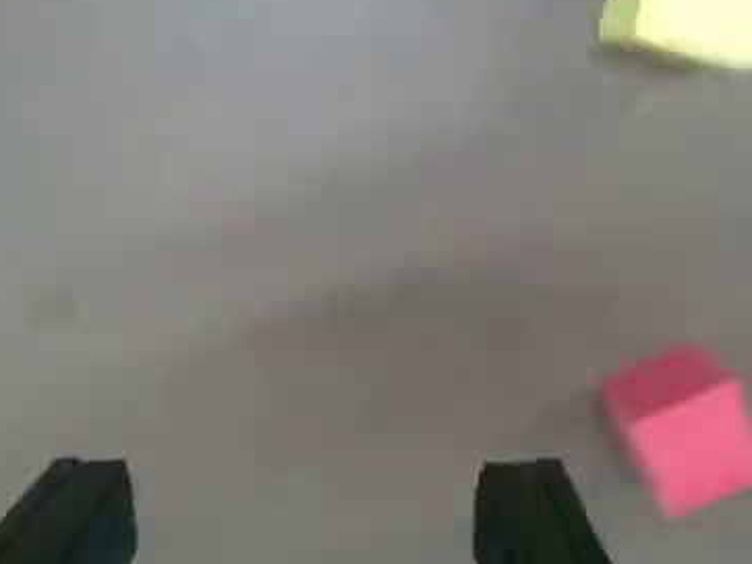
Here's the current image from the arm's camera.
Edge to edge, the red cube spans 66 millimetres.
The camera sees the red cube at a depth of 425 millimetres.
